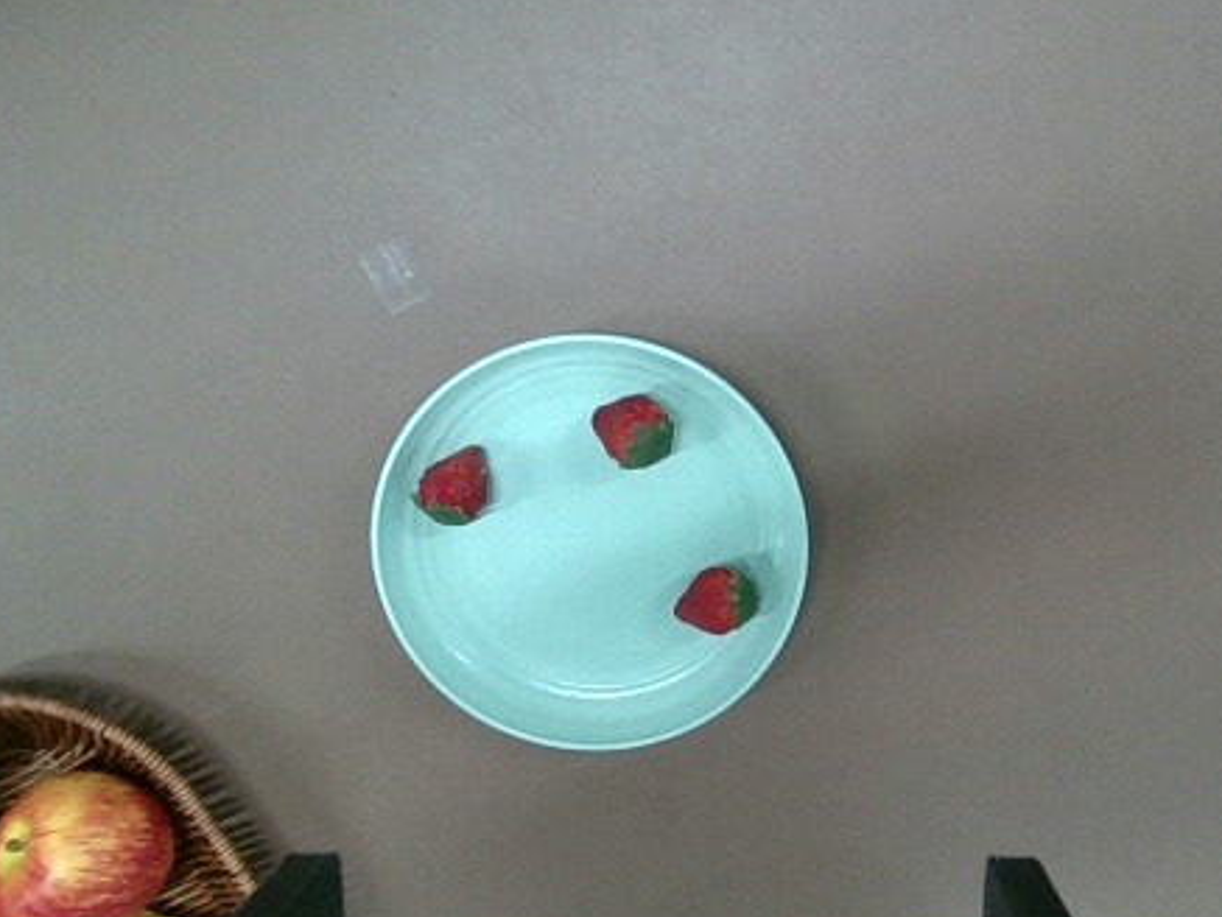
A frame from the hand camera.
Would the part of the woven basket at (46, 725) be in the half of this photo touching the neighbouring image if the neighbour went on the right?
no
If a lidar swept both from the same distance, which of the red strawberry at (636, 429) or the mint-green plate at (532, 610) would it hit with more beams?
the mint-green plate
